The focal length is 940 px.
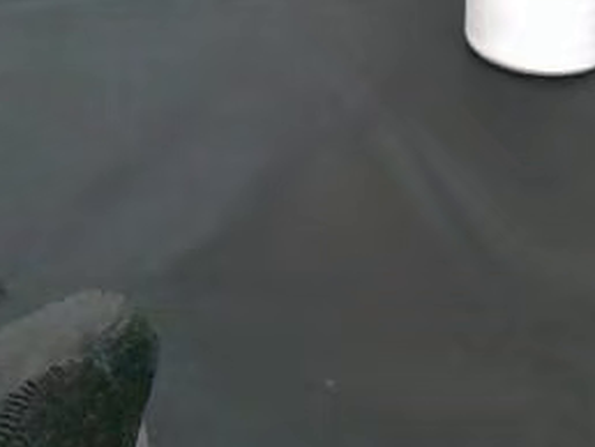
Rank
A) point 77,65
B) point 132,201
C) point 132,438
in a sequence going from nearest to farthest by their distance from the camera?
point 132,438 → point 132,201 → point 77,65

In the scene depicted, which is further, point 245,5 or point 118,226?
point 245,5

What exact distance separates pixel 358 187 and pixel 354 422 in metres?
0.083

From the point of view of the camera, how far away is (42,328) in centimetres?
9.0

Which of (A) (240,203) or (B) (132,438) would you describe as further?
(A) (240,203)

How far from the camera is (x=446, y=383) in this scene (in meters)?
0.226

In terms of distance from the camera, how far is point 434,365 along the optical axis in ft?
0.755

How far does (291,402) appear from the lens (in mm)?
225

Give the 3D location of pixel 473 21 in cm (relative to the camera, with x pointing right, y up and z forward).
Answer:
(6.2, 7.1, 32.5)

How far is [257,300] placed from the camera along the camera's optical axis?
0.248m

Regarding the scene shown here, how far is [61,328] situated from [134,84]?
9.57 inches

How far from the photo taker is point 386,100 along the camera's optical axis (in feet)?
1.023

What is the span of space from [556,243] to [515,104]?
0.217ft

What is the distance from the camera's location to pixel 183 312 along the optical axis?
0.810 feet

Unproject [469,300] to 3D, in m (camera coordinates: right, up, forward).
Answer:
(0.045, -0.020, 0.244)

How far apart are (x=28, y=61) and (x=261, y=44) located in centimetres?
8.1

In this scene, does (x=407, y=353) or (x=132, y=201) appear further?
(x=132, y=201)

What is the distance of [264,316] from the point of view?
0.244 meters

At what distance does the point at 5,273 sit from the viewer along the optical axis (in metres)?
0.257

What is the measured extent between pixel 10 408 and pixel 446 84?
0.260m

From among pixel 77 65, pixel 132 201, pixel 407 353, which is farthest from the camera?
pixel 77 65

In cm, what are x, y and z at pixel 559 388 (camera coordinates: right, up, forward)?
(6.3, -4.0, 22.3)

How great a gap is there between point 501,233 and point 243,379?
0.085 meters
